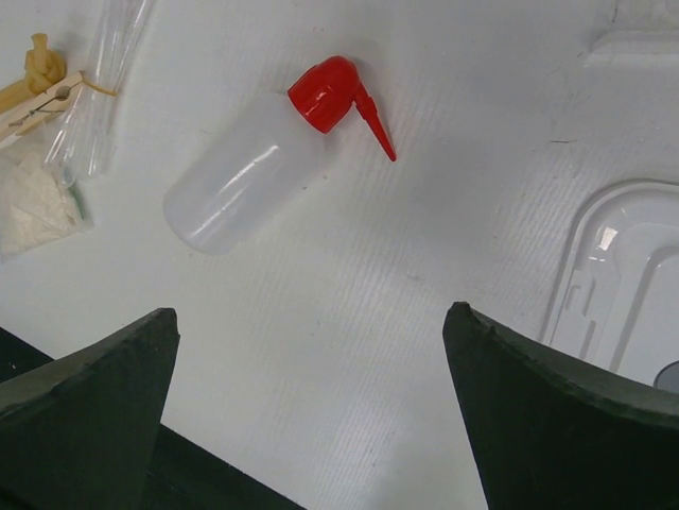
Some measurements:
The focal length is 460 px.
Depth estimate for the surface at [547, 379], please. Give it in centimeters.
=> 8.7cm, roughly.
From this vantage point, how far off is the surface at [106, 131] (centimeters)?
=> 34.7cm or so.
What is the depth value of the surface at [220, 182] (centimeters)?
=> Approximately 28.1cm.
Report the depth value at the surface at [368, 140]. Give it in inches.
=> Close to 11.8in.
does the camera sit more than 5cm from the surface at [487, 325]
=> Yes
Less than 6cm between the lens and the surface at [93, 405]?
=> No
